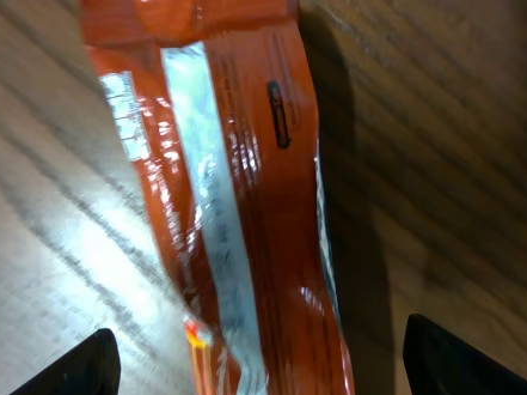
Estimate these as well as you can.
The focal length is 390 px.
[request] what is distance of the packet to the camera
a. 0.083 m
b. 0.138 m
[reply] a. 0.083 m
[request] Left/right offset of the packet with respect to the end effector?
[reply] Left: 0.011 m
